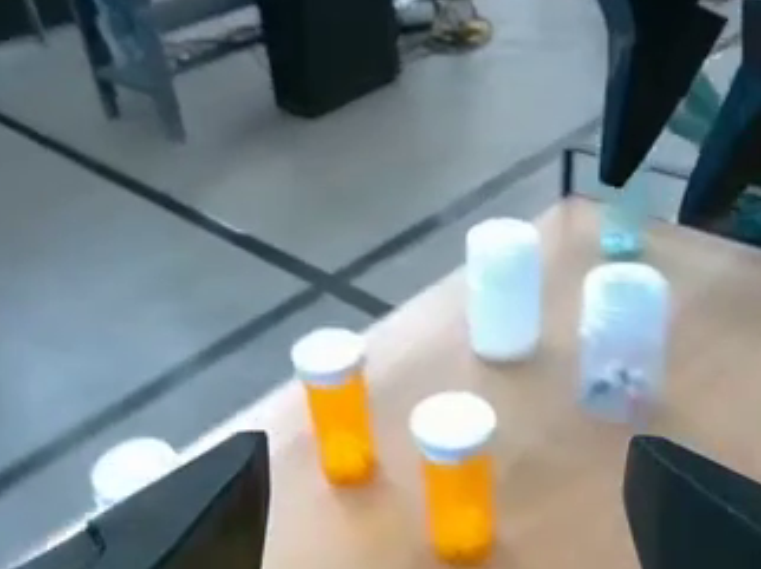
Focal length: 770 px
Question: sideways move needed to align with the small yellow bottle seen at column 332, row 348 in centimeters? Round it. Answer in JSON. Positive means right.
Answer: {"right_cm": -3}

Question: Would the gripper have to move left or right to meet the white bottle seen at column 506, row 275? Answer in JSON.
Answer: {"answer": "right"}

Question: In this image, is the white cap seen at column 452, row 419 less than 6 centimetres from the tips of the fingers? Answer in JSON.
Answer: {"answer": false}

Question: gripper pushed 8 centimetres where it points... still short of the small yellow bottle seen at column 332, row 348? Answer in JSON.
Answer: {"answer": true}

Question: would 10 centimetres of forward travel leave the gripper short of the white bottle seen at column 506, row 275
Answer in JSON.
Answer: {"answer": true}

